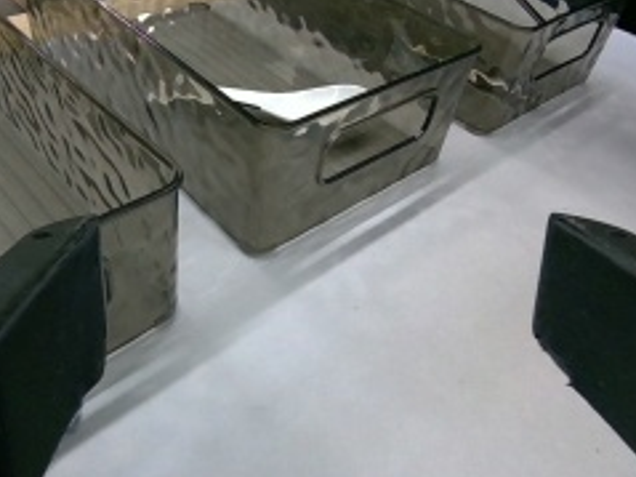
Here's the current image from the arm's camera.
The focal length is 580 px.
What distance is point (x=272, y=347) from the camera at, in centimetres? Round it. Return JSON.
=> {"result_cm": 25}
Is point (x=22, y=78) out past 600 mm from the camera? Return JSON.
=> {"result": false}
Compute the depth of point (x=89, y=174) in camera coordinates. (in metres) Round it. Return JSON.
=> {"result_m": 0.26}
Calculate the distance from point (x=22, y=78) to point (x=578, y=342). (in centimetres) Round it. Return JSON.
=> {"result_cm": 28}
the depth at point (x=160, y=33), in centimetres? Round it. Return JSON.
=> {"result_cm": 43}
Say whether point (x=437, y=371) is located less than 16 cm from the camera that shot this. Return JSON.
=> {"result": false}
